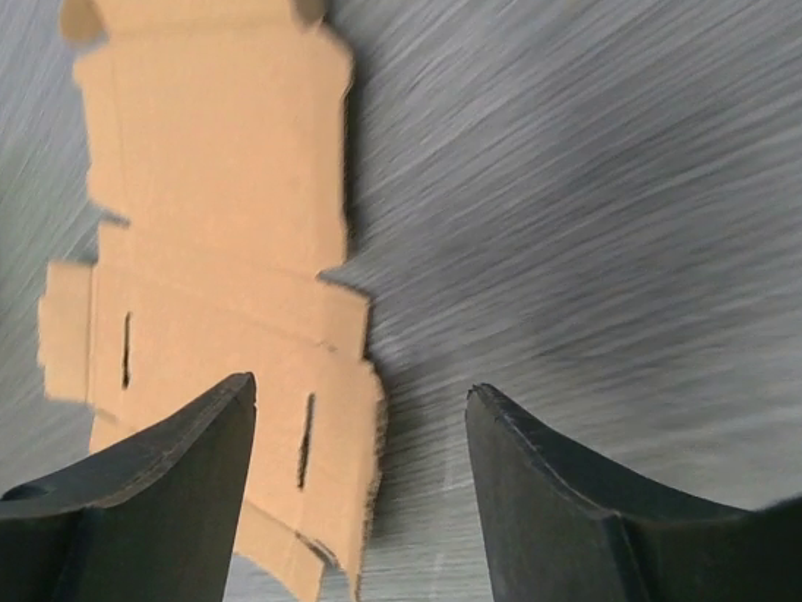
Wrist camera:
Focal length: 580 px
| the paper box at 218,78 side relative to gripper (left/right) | left |
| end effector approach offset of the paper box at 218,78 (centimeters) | 11.5 |
